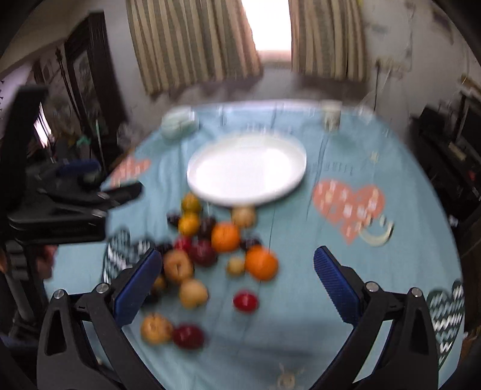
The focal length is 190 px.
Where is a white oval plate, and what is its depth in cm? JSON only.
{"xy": [251, 168], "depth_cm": 40.9}
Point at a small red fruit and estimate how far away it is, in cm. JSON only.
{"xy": [246, 302], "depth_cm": 19.5}
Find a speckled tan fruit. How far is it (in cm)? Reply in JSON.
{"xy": [156, 328], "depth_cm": 17.2}
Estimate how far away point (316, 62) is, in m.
0.747
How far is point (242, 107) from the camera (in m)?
0.715
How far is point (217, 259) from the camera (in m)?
0.270
